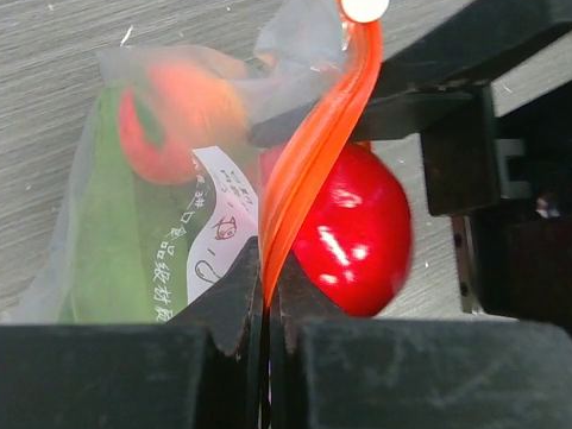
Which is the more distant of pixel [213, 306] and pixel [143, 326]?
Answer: pixel [213, 306]
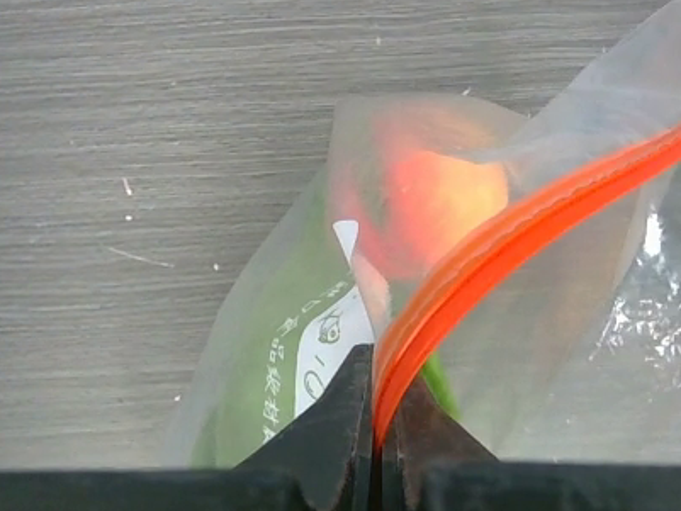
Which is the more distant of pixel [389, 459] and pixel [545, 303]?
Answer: pixel [545, 303]
